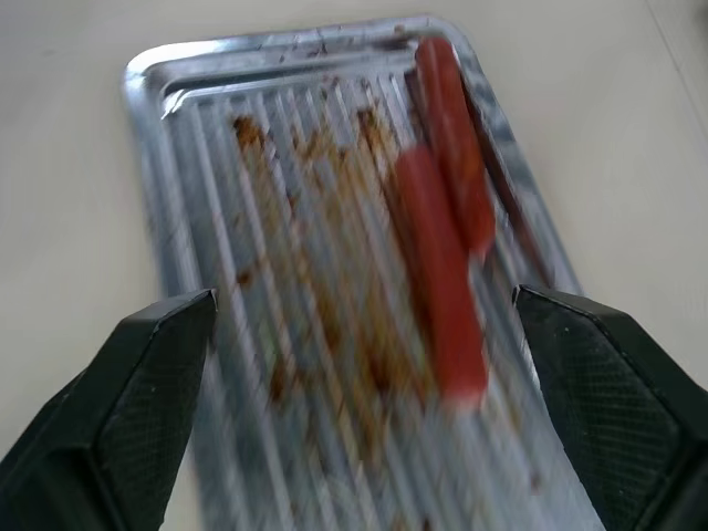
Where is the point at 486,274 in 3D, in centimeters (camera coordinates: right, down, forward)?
(5.4, 0.4, 17.3)

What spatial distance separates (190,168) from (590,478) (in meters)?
0.159

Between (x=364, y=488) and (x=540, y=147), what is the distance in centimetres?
15.8

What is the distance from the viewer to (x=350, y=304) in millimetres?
163

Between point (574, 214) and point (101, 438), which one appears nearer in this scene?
point (101, 438)

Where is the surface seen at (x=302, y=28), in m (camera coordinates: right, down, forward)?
(-0.022, -0.109, 0.200)

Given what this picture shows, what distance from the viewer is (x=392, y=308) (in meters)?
0.165

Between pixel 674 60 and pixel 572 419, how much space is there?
24.2 centimetres

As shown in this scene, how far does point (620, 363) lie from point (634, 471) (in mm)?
15

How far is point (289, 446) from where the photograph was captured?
0.477ft

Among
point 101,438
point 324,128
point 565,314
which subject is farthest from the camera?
point 324,128

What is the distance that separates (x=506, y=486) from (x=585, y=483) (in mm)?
88

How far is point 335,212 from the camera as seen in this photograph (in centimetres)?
17.4

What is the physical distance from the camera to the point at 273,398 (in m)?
0.149

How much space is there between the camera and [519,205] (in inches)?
7.10

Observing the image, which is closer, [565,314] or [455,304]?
[565,314]

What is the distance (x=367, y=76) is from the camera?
0.635 ft

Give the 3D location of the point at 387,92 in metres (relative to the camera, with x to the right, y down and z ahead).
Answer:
(0.017, -0.076, 0.192)

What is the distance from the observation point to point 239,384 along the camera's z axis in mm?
149

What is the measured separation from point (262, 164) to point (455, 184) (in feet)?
0.250

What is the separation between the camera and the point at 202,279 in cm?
15.8

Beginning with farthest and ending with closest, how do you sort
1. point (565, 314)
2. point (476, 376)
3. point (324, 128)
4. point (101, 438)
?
point (324, 128) > point (476, 376) > point (565, 314) > point (101, 438)

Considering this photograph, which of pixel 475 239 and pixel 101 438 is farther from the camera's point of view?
pixel 475 239
